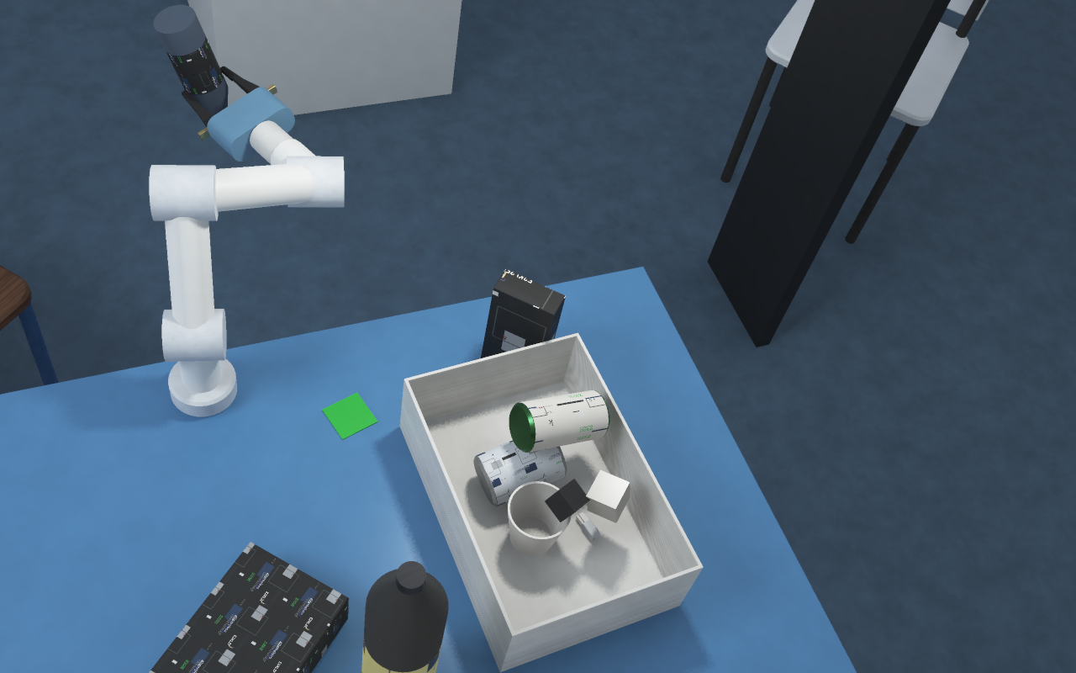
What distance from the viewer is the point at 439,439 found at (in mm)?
1586

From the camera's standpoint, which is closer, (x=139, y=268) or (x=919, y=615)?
(x=919, y=615)

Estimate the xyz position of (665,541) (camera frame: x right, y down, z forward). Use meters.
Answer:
(0.168, 0.269, 1.473)

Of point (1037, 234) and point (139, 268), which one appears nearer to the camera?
point (139, 268)

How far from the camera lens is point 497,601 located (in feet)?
4.371

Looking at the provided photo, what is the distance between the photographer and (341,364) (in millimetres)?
1640

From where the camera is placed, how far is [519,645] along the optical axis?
134.7 cm

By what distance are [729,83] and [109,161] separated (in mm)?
1781

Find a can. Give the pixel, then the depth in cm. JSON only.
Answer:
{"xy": [516, 469], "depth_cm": 148.8}

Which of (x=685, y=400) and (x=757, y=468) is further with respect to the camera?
(x=757, y=468)

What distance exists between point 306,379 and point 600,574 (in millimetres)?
504

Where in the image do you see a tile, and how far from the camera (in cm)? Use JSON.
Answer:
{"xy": [350, 415], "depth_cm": 158.8}

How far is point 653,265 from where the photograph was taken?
2.903 metres

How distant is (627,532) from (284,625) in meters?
0.480

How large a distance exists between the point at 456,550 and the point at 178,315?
0.469 meters

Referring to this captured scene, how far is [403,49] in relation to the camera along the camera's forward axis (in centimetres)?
298.1

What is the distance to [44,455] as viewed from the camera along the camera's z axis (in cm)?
148.6

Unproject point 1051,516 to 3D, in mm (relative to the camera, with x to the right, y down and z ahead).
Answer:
(1199, 421, 2616)

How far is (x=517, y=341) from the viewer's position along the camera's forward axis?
5.261 feet
